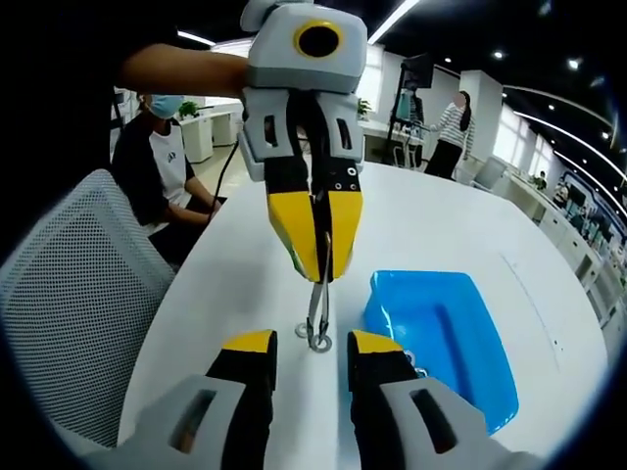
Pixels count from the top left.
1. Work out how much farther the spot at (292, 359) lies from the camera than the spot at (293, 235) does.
5.6 centimetres.
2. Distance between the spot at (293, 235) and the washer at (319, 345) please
11.9 centimetres.
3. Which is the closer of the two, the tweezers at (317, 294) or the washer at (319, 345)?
The tweezers.
